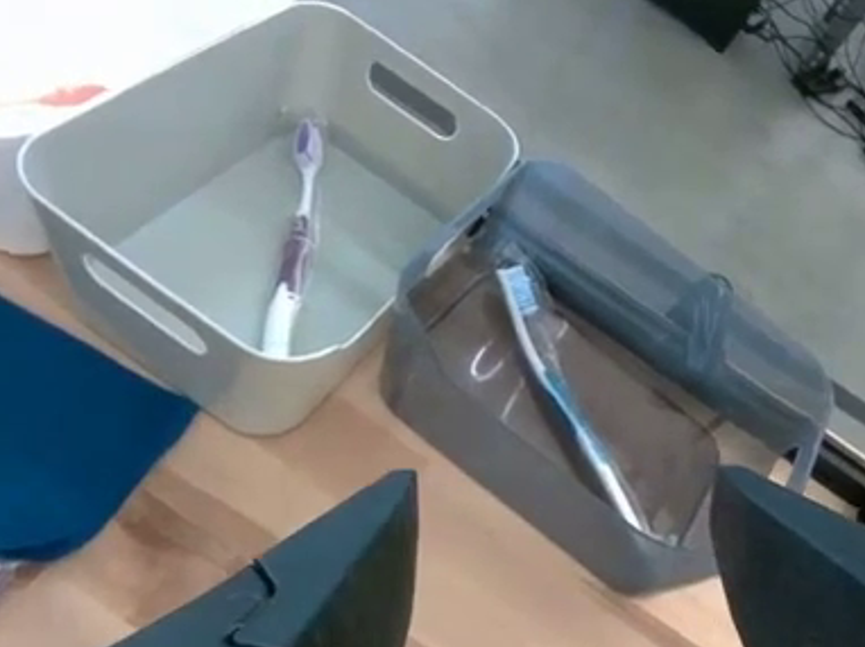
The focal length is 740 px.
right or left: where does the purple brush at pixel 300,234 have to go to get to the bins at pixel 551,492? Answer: right
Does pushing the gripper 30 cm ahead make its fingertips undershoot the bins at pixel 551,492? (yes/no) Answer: no
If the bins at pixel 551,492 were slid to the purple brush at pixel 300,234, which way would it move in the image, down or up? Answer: up
